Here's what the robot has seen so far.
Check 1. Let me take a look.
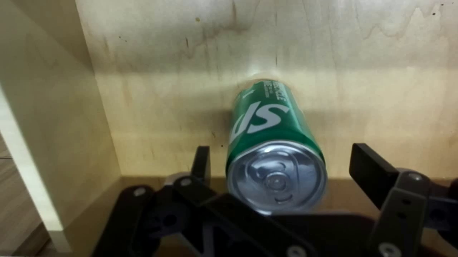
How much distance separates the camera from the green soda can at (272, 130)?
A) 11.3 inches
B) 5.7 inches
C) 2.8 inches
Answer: B)
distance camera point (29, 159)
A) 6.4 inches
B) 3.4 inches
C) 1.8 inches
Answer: A)
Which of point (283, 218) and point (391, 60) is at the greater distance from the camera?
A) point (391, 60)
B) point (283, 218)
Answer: A)
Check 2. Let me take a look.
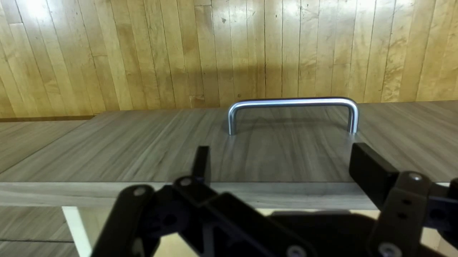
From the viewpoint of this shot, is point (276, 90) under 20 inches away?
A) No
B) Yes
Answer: A)
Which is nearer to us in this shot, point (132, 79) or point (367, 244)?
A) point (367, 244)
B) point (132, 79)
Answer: A)
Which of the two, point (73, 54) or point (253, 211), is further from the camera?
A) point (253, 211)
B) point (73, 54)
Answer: B)
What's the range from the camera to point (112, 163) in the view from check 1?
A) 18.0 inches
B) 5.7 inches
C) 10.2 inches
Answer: C)
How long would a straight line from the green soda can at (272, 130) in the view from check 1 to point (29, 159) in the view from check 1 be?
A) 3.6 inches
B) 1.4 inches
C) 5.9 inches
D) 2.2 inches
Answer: C)
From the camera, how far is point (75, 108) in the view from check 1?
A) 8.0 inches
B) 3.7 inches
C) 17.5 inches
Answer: A)
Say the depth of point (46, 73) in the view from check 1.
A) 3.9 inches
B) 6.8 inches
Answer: B)
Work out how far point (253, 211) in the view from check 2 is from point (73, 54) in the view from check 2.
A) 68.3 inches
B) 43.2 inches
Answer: B)
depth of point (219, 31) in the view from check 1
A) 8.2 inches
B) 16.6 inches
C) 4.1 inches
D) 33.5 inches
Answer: A)
